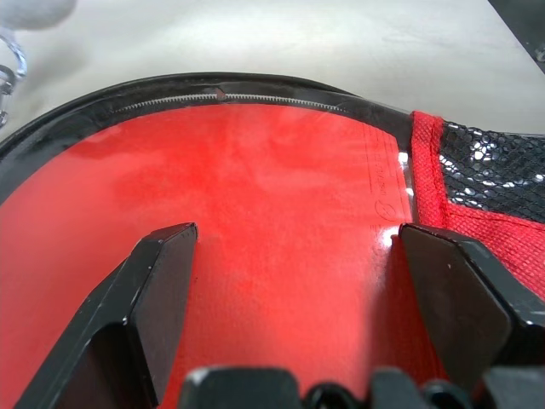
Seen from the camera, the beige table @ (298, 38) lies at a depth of 22.6 centimetres.
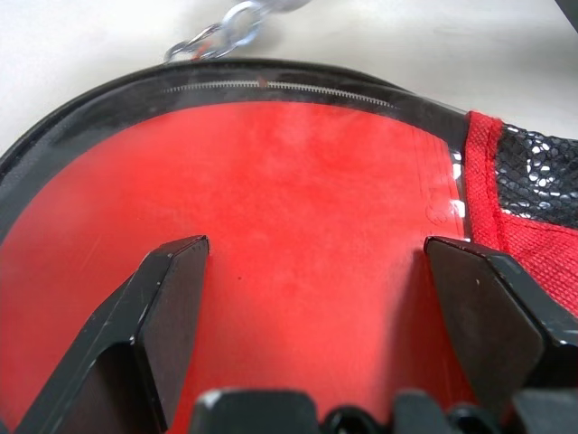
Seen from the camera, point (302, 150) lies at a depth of 13.0 centimetres.
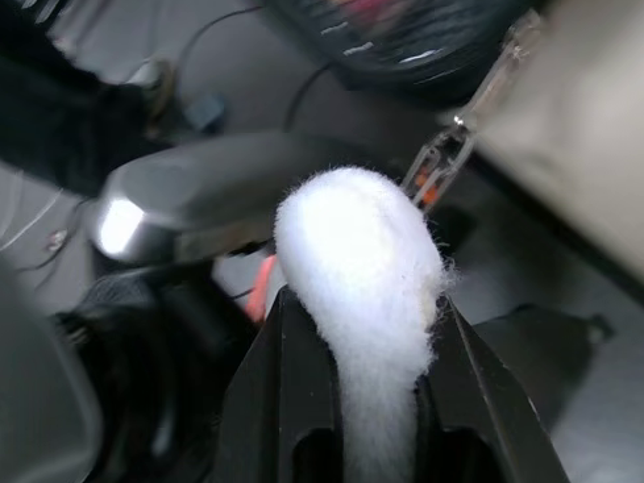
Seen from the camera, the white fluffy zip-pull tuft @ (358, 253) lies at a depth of 7.2 centimetres.
